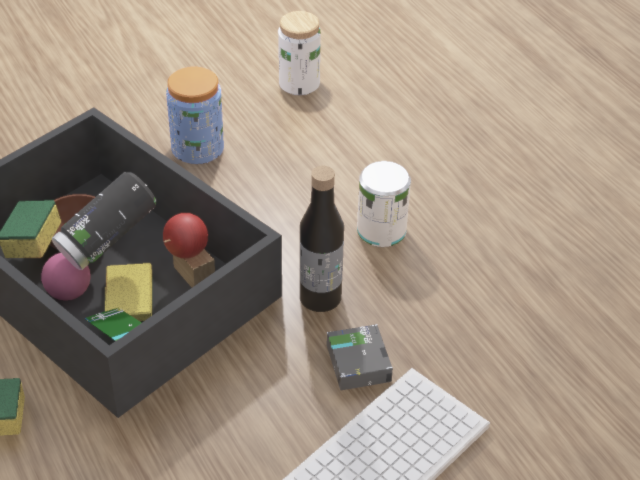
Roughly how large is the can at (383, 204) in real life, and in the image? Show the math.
Physical size: about 12.4 cm
Edges: (381, 246), (386, 162)
Size in the image = sqrt((386 - 381)^2 + (246 - 162)^2) = 84 px
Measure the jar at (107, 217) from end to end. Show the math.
Physical size: about 14.6 cm
Edges: (64, 256), (145, 184)
Size in the image = sqrt((145 - 64)^2 + (256 - 184)^2) = 108 px
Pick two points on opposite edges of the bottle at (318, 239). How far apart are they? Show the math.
Physical size: about 5.9 cm
Edges: (299, 239), (343, 239)
Size in the image = 343 - 299 = 44 px
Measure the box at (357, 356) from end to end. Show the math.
Physical size: about 7.3 cm
Edges: (332, 361), (386, 352)
Size in the image = sqrt((386 - 332)^2 + (361 - 352)^2) = 55 px
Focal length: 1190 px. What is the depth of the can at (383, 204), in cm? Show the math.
Distance = focal length * physical size / size in the image = 1190 * 12.4 / 84 = 175.7 cm
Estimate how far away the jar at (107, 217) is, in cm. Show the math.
Distance = focal length * physical size / size in the image = 1190 * 14.6 / 108 = 160.9 cm
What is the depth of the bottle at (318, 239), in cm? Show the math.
Distance = focal length * physical size / size in the image = 1190 * 5.9 / 44 = 159.6 cm
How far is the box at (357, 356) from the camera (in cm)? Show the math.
Distance = focal length * physical size / size in the image = 1190 * 7.3 / 55 = 157.9 cm
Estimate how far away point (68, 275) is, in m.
1.624
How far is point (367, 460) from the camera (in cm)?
146.4
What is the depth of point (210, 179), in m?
1.862
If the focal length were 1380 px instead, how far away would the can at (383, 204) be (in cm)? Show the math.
Distance = focal length * physical size / size in the image = 1380 * 12.4 / 84 = 203.7 cm
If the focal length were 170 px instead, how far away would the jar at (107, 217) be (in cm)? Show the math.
Distance = focal length * physical size / size in the image = 170 * 14.6 / 108 = 23.0 cm
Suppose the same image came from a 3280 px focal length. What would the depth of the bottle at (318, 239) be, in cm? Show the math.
Distance = focal length * physical size / size in the image = 3280 * 5.9 / 44 = 439.8 cm
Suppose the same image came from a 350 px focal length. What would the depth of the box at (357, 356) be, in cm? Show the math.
Distance = focal length * physical size / size in the image = 350 * 7.3 / 55 = 46.5 cm
